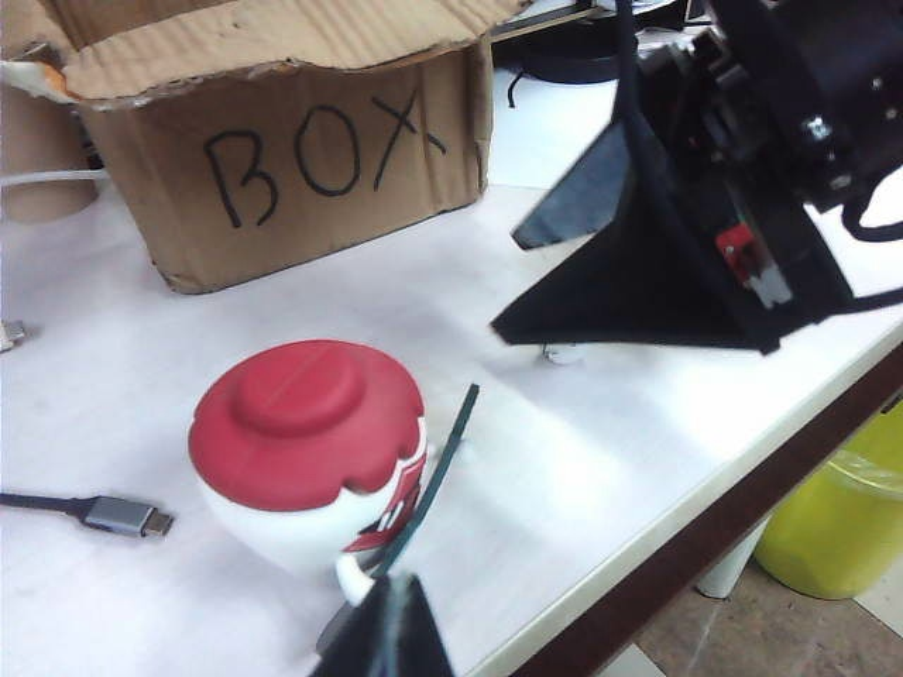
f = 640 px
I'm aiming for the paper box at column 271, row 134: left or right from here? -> Left
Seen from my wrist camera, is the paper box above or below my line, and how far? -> 0.7 inches up
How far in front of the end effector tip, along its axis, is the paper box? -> 9.7 inches
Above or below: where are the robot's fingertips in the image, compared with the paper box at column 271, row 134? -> Below
